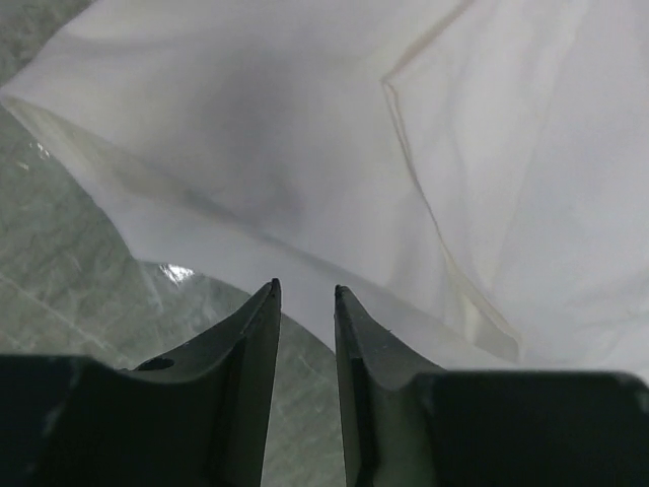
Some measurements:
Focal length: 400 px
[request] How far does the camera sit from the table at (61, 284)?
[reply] 17.8 centimeters.
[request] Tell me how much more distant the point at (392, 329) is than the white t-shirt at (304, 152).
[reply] The point at (392, 329) sits 5.8 centimeters further back.
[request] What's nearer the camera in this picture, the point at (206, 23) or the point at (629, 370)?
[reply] Looks like the point at (206, 23).
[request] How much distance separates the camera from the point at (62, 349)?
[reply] Around 18.9 centimeters.
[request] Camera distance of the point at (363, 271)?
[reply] Estimated at 22.1 centimeters.
